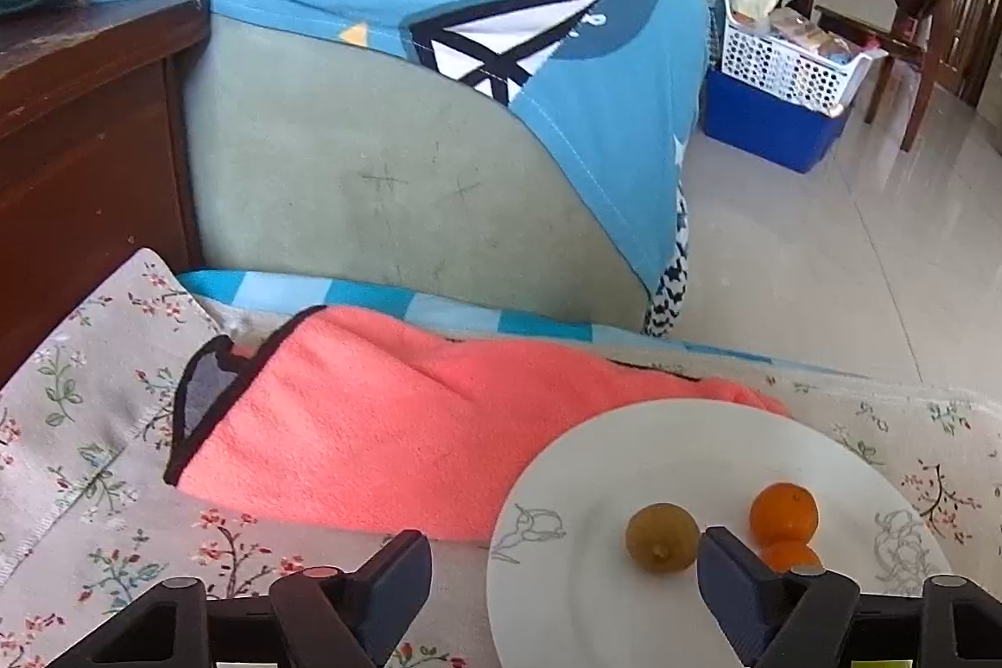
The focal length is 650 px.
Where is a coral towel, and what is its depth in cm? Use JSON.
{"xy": [411, 429], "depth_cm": 26.6}
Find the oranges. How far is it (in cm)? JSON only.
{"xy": [783, 514], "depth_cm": 25.4}
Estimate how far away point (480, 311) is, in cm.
38.8
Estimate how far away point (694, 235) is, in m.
1.227
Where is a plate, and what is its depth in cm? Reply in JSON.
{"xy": [567, 645], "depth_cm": 21.5}
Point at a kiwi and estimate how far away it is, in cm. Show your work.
Pixel: (662, 537)
Endpoints: (662, 503), (662, 574)
Size in the image = 574 − 503 = 71 px
Real size ≈ 2.8 cm
Distance from the camera = focal length × real size / size in the image = 650 × 2.8 / 71 = 25.6 cm
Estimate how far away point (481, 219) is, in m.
0.367
